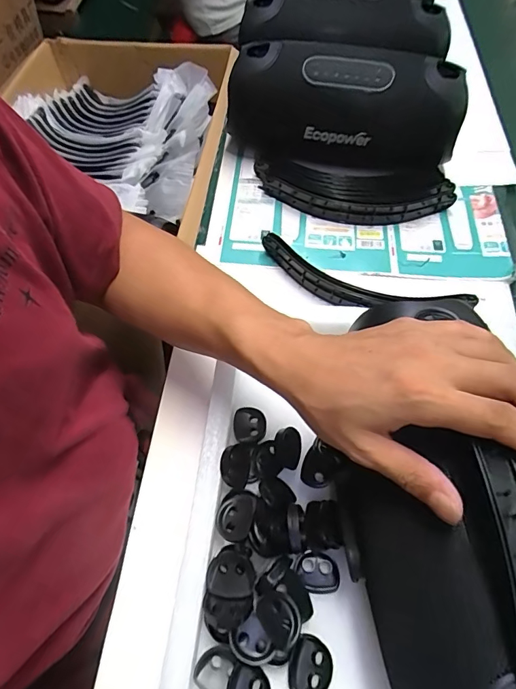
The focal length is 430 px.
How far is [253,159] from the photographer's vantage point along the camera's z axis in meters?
0.591

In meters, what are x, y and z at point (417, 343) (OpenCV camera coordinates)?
(0.098, -0.001, 0.264)

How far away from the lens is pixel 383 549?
0.292 meters

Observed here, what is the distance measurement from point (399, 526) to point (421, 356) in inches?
4.50

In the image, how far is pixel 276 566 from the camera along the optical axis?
0.333 metres

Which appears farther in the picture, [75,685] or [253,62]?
[253,62]

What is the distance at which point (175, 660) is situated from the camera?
0.294 meters

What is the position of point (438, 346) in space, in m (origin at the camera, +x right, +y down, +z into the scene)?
(0.109, 0.001, 0.260)

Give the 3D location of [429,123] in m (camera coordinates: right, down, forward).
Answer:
(0.214, -0.277, 0.534)

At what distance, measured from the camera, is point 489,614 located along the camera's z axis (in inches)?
8.98

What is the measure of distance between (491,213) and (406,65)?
8.26 inches

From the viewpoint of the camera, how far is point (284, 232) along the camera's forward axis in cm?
54.2

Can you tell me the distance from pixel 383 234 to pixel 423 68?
0.190 metres

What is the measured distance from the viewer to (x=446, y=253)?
52.5 cm

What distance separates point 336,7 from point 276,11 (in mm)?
101

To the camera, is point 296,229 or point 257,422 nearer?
point 257,422

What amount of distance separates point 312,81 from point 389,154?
135 mm

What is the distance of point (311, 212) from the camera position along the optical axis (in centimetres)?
55.6

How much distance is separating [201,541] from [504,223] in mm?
511

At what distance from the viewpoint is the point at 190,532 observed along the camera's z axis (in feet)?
1.107

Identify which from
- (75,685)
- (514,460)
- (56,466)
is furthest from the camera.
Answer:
(75,685)

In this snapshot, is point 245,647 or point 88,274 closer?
point 245,647

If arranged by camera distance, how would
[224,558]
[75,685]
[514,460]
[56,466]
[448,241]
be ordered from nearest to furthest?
[514,460], [56,466], [224,558], [75,685], [448,241]
